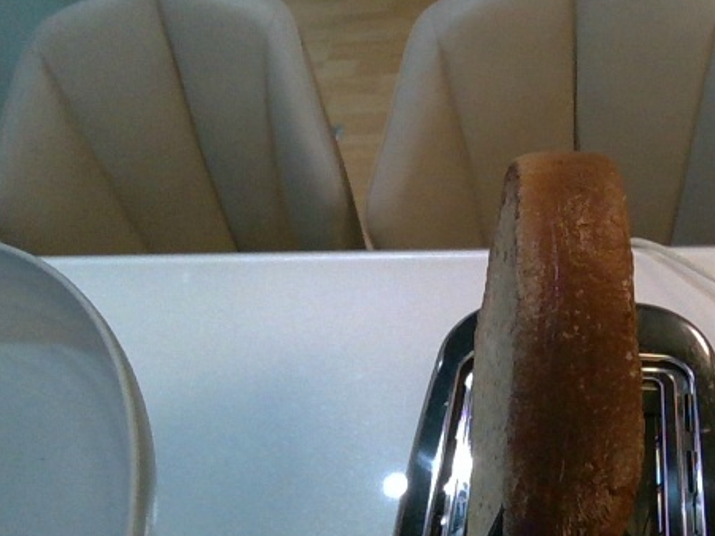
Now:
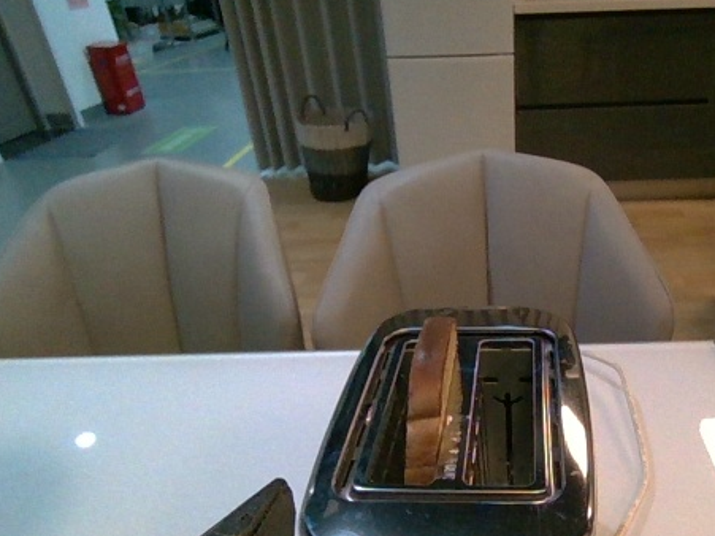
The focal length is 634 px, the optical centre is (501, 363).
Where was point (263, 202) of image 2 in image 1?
[292, 40]
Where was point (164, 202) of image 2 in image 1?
[173, 40]
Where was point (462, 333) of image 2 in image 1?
hidden
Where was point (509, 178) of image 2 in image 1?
out of view
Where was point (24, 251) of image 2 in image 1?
[27, 114]
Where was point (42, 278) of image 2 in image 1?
[55, 146]
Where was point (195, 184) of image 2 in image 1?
[207, 17]
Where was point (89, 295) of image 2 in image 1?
[113, 161]
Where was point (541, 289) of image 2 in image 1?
[642, 151]
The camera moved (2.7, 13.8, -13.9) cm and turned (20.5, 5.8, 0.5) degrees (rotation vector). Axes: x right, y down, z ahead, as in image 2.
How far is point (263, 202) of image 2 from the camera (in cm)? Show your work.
In image 1: (292, 40)
Lens distortion: small
Corrected for the turn = (292, 40) rotated by (-20.5, -5.8, -0.5) degrees = (243, 286)
Parallax in y = 286 - 202 = 84 px
Pixels from centre = 286 - 363 = -77 px
Depth = (focal length * move down - pixels from centre * move ahead) / parallax = (634 * 13.8 - (-77) * (-13.9)) / 84 = (8749.2 - 1070.3) / 84 = 7678.9 / 84 = 91.4 cm
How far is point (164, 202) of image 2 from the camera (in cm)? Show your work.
In image 1: (173, 40)
Lens distortion: small
Corrected for the turn = (173, 40) rotated by (-20.5, -5.8, -0.5) degrees = (126, 284)
Parallax in y = 284 - 202 = 82 px
Pixels from centre = 284 - 363 = -79 px
Depth = (focal length * move down - pixels from centre * move ahead) / parallax = (634 * 13.8 - (-79) * (-13.9)) / 82 = (8749.2 - 1098.1) / 82 = 7651.1 / 82 = 93.3 cm
